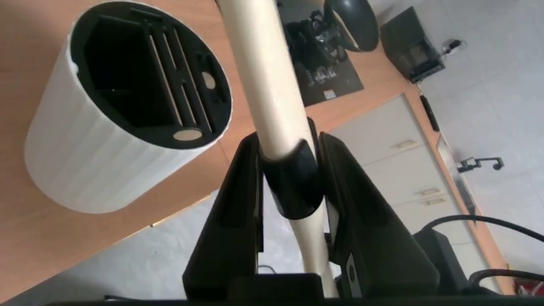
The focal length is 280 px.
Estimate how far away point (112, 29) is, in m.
0.22
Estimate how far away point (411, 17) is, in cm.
153.7
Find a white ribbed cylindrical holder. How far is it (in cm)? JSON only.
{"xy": [97, 162], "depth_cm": 22.8}
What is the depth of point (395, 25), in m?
1.57
